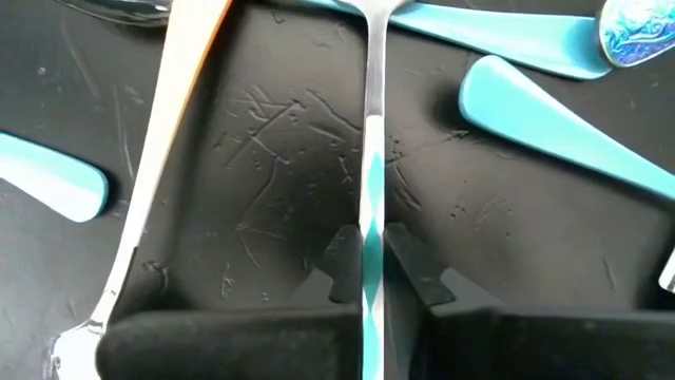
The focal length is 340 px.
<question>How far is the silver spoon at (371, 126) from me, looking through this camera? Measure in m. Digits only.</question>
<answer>0.101</answer>
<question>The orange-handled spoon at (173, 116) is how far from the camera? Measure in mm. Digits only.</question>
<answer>98</answer>
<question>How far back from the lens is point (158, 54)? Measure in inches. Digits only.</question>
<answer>3.8</answer>
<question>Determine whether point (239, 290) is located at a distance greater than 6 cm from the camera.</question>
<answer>yes</answer>
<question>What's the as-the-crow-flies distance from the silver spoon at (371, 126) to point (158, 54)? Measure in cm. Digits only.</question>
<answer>6.5</answer>
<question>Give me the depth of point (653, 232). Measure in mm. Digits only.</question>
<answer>107</answer>
